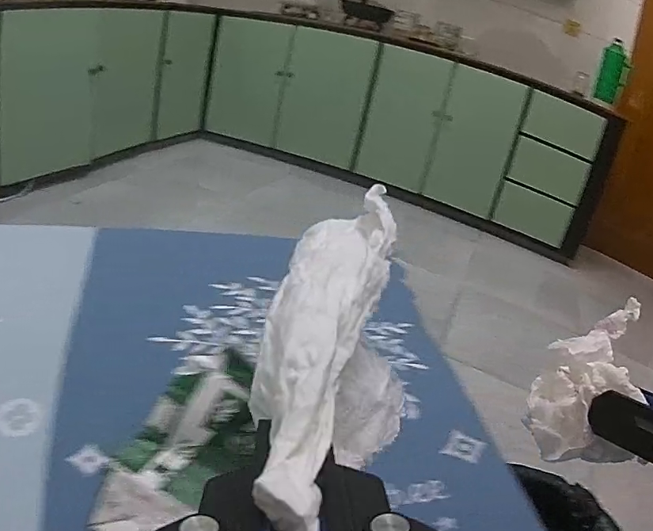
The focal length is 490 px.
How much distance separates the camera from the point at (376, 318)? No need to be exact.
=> It's about 0.4 m away.
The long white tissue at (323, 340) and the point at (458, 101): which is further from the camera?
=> Probably the point at (458, 101).
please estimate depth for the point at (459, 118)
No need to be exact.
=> The point at (459, 118) sits about 2.1 m away.
